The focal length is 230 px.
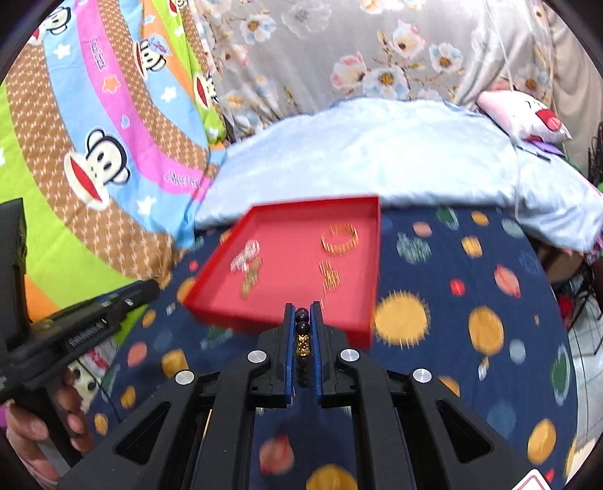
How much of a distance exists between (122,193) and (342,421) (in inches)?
24.42

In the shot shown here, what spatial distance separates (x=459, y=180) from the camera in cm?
36.6

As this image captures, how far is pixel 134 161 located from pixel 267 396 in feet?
2.245

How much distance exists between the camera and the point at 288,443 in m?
0.167

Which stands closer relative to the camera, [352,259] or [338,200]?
[352,259]

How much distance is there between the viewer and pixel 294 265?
0.352 metres

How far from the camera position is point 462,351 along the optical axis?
0.186m

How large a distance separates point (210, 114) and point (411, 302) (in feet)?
3.355

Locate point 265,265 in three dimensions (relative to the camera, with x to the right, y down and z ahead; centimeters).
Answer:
(-5.8, 1.9, 36.6)

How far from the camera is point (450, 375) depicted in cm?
17.3

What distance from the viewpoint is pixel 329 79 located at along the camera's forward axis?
0.853m

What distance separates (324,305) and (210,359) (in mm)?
160

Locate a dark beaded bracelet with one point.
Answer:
[302,339]

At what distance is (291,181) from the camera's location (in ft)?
1.661

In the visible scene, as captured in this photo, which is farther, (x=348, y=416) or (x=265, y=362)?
(x=348, y=416)

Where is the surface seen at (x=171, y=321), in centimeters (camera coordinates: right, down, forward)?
(-21.1, 10.9, 32.3)

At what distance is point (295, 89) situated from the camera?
0.913m

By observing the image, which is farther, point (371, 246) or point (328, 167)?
point (328, 167)
